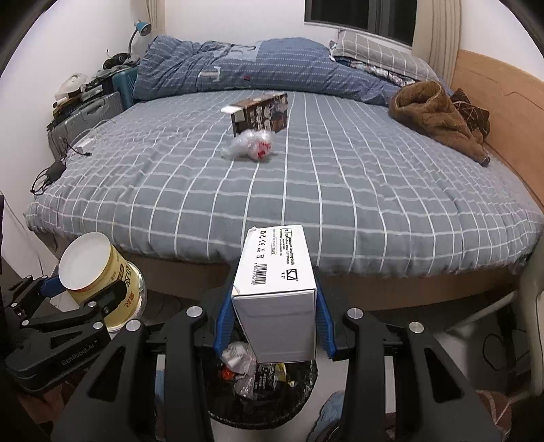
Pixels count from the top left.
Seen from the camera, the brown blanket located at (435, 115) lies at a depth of 53.9 cm.
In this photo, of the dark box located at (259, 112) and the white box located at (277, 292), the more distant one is the dark box.
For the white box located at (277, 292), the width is 3.8 cm.
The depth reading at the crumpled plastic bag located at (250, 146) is 34.5 cm.
